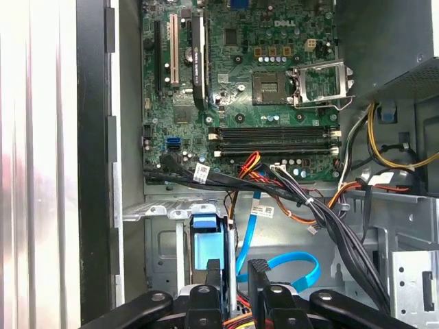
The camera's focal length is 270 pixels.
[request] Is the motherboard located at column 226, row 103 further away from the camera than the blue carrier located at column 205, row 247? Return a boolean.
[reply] true
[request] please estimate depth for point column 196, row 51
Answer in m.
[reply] 0.272 m
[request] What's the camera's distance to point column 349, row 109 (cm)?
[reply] 35.5 cm
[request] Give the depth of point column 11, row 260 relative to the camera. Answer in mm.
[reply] 349 mm
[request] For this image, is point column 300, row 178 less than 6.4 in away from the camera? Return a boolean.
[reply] false
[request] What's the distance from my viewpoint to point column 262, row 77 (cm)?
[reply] 34.2 cm
